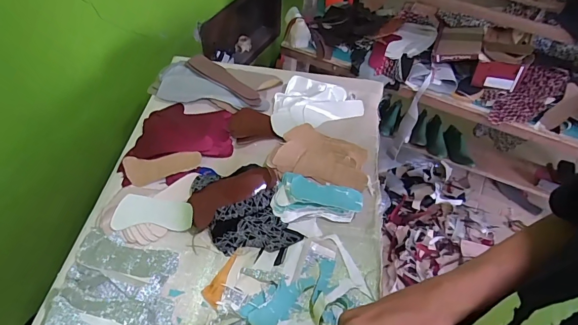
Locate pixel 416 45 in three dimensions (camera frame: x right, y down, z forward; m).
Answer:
(0.455, -0.419, 1.337)

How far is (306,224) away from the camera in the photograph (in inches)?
31.40

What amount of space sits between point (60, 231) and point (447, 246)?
157.7 cm

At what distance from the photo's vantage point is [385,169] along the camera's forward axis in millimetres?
1869

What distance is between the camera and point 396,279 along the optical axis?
5.011ft

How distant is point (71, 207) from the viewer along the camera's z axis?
1.432 m

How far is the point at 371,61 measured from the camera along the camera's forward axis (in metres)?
1.314

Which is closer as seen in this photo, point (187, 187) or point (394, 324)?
point (394, 324)

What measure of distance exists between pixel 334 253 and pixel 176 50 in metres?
0.950

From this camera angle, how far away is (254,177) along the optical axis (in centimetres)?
83.3

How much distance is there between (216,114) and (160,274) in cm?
42.6

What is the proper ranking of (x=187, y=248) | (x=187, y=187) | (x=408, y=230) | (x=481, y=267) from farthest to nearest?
(x=408, y=230) → (x=187, y=187) → (x=187, y=248) → (x=481, y=267)

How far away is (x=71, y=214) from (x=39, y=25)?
2.251 ft

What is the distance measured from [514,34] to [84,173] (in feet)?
5.326

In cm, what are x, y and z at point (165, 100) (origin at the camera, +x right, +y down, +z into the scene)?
(-32.7, -16.2, 98.8)

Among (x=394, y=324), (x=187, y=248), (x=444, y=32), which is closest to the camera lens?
(x=394, y=324)

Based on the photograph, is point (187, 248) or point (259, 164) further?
point (259, 164)

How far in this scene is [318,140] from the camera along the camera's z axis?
0.900 meters

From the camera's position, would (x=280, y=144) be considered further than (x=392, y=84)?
No

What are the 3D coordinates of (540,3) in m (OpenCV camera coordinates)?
(0.822, -0.520, 1.223)

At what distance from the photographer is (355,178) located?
0.859 m

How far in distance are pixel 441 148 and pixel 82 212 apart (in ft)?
5.067

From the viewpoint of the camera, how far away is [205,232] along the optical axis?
2.497 ft
